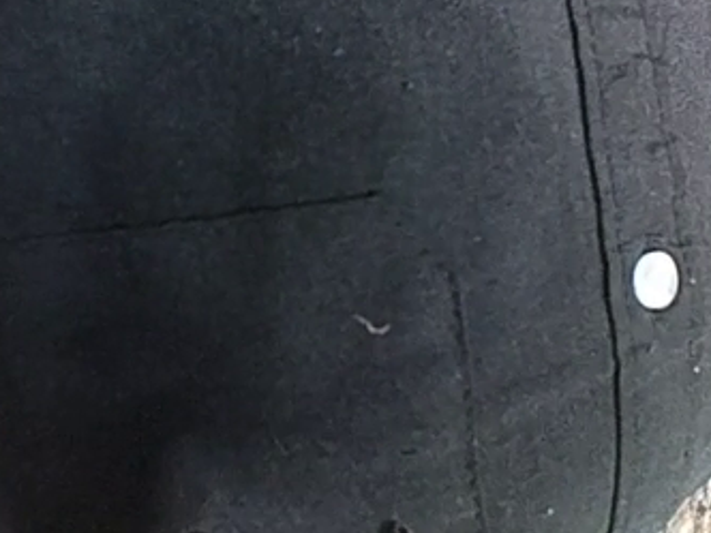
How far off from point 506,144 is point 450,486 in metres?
0.062

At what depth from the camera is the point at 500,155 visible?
128mm

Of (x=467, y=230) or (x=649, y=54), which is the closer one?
(x=467, y=230)

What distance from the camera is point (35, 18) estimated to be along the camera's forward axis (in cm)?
9.1

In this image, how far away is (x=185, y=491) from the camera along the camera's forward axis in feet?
0.364

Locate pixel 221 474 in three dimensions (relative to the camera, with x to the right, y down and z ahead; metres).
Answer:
(-0.021, 0.034, 0.114)

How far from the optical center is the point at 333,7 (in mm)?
109

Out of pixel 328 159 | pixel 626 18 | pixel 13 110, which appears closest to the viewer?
pixel 13 110

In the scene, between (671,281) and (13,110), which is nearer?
(13,110)

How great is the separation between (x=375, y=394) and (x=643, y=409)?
0.223 ft

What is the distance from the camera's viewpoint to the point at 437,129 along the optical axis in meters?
0.121

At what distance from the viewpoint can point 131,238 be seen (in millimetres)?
103

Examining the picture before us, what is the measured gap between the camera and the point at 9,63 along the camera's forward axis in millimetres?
91

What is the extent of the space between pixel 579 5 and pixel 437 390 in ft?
0.257

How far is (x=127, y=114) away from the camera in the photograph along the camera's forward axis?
3.91 inches

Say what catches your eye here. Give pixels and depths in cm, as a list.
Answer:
- black cloth (255, 84): 10.6 cm

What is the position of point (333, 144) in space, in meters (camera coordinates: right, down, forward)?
(-0.003, -0.019, 0.113)

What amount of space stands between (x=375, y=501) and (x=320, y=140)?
63 millimetres
